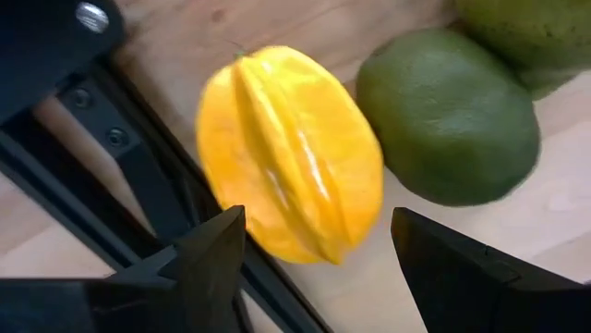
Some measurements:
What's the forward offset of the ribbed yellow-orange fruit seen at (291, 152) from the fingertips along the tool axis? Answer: 2.2 cm
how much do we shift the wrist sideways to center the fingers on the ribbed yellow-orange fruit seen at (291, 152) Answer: Left: 1.3 cm
